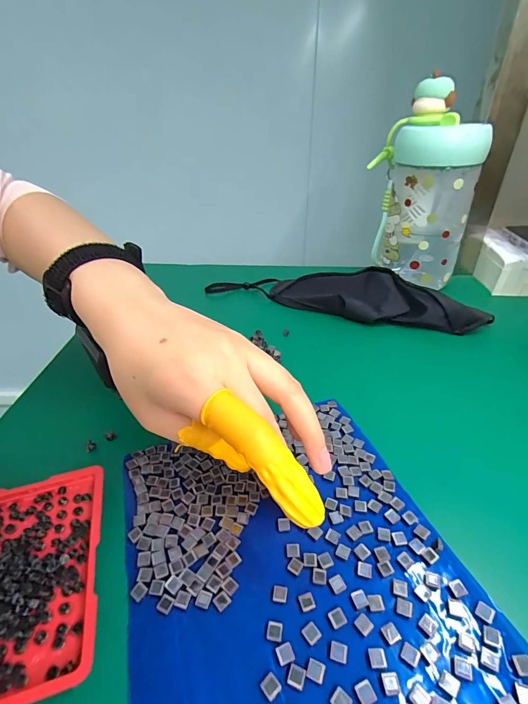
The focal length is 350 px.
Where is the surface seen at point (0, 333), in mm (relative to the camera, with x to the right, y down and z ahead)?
(-776, -55, 1034)

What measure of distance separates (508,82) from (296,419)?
375 mm

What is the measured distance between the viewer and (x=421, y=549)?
0.170 m

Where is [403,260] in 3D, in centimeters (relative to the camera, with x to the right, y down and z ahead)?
(17.0, -11.1, 42.8)

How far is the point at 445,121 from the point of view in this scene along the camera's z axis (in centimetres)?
31.9

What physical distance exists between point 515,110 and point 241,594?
464 mm

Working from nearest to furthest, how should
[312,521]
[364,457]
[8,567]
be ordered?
[312,521], [8,567], [364,457]

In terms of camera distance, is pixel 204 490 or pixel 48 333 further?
pixel 48 333

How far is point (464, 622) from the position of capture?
0.146 metres

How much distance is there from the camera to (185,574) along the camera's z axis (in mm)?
162

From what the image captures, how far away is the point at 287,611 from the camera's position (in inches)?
5.93

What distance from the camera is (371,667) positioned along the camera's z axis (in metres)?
0.135

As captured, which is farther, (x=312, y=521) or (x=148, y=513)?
(x=148, y=513)

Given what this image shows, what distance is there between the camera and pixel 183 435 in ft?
0.594

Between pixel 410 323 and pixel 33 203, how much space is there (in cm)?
33.7

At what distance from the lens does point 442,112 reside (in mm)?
327

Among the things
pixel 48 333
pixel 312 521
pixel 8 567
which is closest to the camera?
pixel 312 521

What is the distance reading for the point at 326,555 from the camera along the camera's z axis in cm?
16.9

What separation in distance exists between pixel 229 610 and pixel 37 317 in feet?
3.615

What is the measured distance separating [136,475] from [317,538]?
0.109 m

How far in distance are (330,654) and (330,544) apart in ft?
0.140

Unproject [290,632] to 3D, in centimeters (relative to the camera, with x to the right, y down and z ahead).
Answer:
(1.1, 11.6, 14.5)

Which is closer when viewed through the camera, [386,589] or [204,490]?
[386,589]
